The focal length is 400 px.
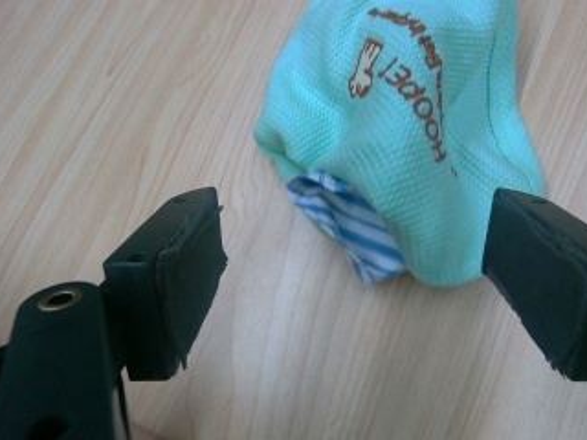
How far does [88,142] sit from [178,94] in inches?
2.71

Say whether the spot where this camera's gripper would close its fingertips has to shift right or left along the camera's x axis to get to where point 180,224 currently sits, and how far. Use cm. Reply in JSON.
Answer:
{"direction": "left", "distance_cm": 4.2}

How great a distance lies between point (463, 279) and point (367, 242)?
41mm

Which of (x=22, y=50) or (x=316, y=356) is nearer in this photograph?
(x=316, y=356)

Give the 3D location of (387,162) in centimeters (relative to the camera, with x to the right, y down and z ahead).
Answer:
(3.2, -2.0, 13.3)

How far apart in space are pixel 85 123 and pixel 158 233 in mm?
233

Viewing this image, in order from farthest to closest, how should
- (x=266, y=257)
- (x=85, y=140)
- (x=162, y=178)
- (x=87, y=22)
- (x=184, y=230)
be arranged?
(x=87, y=22) → (x=85, y=140) → (x=162, y=178) → (x=266, y=257) → (x=184, y=230)

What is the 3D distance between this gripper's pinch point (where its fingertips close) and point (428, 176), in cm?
4.1

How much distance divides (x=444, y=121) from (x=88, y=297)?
5.93 inches

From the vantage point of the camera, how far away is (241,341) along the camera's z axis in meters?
0.193

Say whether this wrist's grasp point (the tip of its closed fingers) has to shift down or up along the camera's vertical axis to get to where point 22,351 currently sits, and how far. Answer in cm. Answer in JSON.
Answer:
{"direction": "down", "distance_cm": 1.7}

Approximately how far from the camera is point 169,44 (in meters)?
0.271

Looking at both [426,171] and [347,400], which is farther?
[347,400]

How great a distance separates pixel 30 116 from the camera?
0.297 m

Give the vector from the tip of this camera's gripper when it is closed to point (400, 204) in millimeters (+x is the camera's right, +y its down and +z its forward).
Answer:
(18, -7, 23)

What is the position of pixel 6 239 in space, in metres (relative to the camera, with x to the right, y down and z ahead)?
(-0.182, 0.012, 0.267)

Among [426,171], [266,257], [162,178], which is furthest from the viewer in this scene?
[162,178]

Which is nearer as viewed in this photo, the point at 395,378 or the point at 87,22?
the point at 395,378

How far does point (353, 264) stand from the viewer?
0.171m

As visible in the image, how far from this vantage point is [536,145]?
0.567 feet

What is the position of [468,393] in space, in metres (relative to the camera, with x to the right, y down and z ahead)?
(0.070, 0.070, 0.154)

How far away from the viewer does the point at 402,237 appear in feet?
0.449

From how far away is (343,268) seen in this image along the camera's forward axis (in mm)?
186

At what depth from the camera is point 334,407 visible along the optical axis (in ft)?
0.557

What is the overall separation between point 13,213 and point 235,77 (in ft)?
0.558

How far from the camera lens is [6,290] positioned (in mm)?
255

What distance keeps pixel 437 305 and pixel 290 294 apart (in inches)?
2.66
